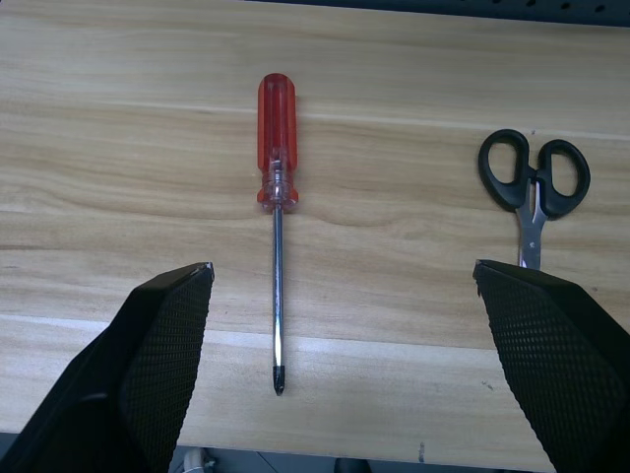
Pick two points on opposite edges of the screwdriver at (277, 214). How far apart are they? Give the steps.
Real size ~ 19.8 cm
Edges: (277, 74), (277, 395)
Size in the image = 395 - 74 = 321 px
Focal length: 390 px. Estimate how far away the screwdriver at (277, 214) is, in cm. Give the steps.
Depth = focal length * real size / size in the image = 390 * 19.8 / 321 = 24.1 cm
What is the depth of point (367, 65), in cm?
26.9
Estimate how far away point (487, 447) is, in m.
0.199
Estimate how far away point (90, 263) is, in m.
0.224
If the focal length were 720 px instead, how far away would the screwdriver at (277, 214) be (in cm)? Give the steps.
Depth = focal length * real size / size in the image = 720 * 19.8 / 321 = 44.4 cm
